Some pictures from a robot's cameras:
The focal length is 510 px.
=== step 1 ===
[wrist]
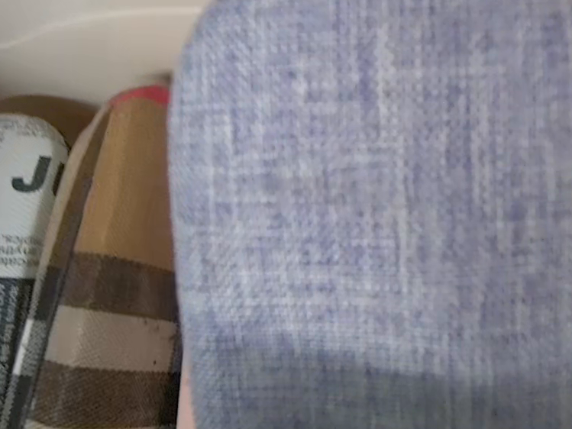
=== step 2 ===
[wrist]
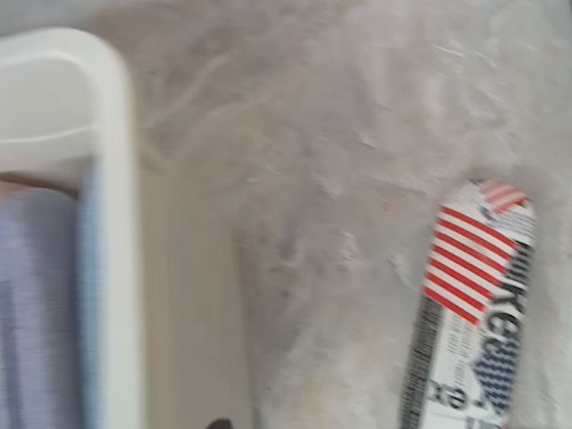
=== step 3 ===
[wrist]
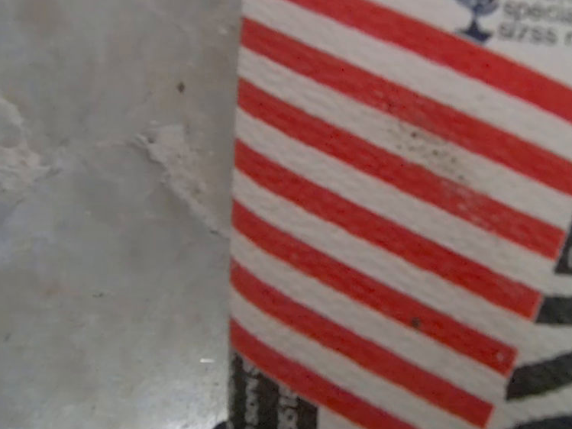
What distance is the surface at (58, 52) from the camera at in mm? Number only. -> 108
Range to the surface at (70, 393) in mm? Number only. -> 126
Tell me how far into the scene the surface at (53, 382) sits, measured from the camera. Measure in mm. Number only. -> 126
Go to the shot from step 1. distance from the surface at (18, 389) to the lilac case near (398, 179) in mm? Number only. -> 170
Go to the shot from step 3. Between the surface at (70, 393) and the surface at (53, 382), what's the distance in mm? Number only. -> 4
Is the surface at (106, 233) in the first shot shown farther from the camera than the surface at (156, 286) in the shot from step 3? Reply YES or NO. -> YES
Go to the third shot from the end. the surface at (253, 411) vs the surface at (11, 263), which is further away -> surface at (11, 263)
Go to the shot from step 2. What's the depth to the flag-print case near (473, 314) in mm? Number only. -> 286
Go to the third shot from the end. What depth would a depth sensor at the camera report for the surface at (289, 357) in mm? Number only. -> 66
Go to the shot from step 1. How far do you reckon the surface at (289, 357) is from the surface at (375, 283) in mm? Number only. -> 14
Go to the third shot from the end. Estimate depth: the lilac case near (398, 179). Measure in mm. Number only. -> 58
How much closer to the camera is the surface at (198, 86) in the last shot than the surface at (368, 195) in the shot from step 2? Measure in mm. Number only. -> 260
